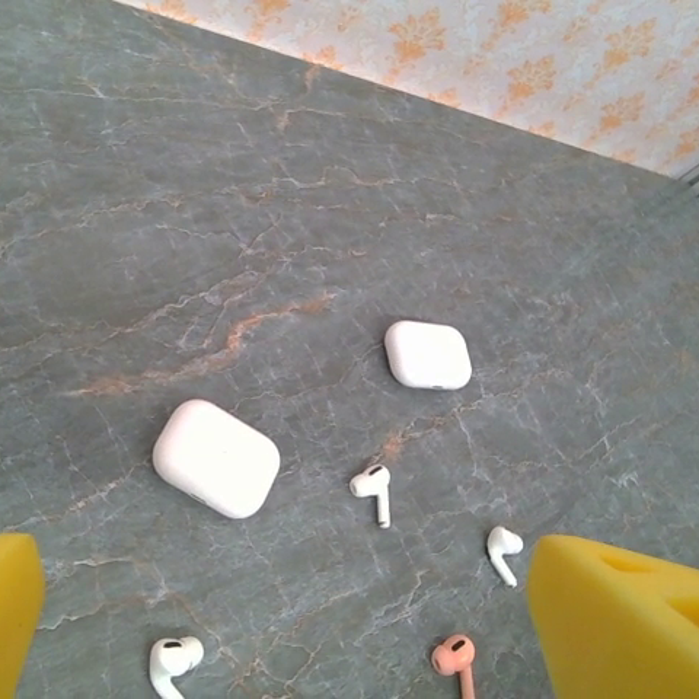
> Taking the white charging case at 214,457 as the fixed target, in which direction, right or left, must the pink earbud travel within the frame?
left
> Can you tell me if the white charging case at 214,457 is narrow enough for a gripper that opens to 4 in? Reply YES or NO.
YES
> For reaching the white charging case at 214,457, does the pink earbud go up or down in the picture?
up
